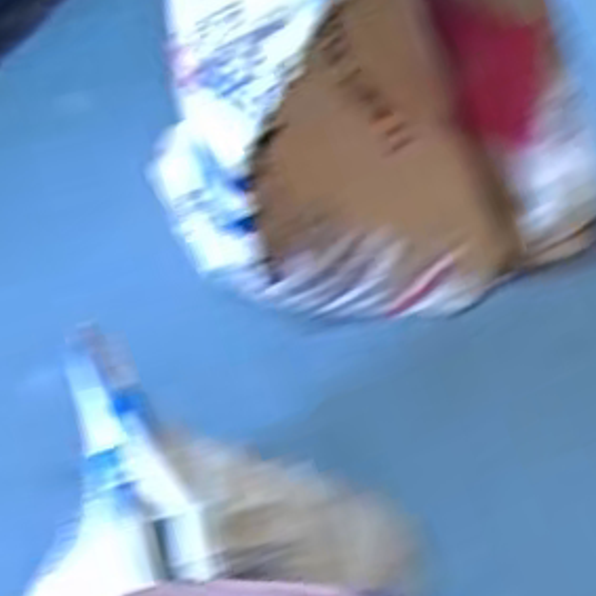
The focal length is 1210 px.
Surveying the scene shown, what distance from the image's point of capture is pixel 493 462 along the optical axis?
1.352 meters

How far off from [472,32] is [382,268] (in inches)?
11.51

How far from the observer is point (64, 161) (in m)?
1.538

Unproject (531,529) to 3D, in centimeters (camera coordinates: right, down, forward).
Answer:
(25.3, 25.0, 131.3)

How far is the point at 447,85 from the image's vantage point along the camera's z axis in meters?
1.444

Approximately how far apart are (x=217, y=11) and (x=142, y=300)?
0.465m

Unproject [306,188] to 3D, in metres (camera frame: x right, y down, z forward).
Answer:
(0.009, -0.116, 1.275)

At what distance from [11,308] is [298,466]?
442 mm

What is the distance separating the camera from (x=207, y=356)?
1.390 meters

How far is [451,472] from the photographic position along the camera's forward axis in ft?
4.486

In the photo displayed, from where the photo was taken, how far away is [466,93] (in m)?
1.454

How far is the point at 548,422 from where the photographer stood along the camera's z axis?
1342 millimetres

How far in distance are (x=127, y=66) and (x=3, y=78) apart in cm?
19.5

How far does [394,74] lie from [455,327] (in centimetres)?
30.2

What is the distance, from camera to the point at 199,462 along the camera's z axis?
106.0 centimetres

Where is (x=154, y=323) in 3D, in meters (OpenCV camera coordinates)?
(-0.165, 0.029, 1.413)

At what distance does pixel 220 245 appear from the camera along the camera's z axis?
4.562 feet

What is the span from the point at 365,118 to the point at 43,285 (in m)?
0.448
